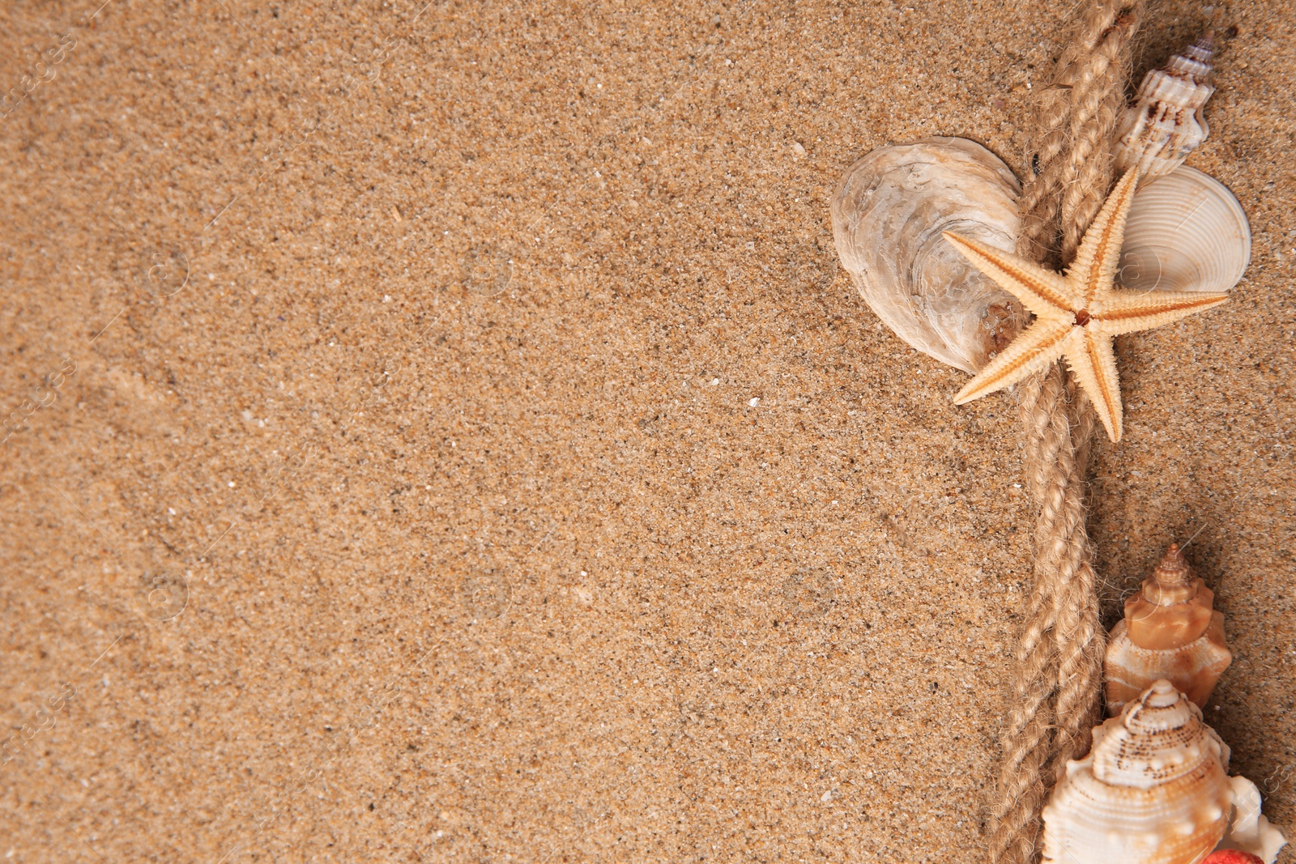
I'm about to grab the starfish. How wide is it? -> 82 millimetres
